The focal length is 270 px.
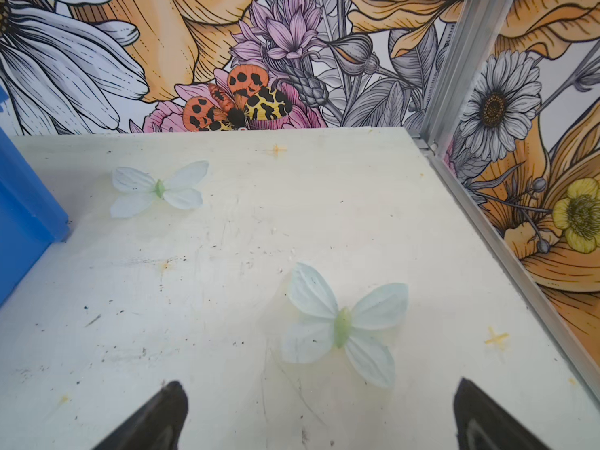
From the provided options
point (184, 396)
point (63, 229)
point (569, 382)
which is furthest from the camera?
point (63, 229)

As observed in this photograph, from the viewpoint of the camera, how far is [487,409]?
6.8 cm

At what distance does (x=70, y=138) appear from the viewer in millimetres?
374

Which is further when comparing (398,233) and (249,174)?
(249,174)

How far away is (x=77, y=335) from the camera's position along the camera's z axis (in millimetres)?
206

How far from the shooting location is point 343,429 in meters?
0.165

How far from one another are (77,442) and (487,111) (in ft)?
1.613

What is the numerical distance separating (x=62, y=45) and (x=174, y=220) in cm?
24.2

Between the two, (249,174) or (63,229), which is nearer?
(63,229)

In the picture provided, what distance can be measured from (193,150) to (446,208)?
32.0 centimetres

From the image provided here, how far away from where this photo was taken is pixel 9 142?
0.219 meters

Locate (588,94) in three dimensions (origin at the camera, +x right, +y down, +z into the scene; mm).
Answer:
(264, -112, 234)

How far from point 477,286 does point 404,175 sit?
15.6cm

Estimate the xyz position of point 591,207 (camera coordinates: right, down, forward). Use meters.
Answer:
(0.272, -0.016, 0.234)

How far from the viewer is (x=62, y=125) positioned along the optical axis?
1.314ft

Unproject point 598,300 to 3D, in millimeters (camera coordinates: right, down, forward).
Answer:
(280, 66, 231)

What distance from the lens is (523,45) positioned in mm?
293

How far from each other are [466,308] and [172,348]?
0.776ft

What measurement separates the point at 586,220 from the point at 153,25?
495 millimetres

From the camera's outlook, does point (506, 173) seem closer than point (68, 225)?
No

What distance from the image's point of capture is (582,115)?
0.239m

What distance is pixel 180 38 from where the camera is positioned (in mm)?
343

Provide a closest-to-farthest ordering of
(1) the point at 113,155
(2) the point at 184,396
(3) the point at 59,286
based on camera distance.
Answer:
1. (2) the point at 184,396
2. (3) the point at 59,286
3. (1) the point at 113,155
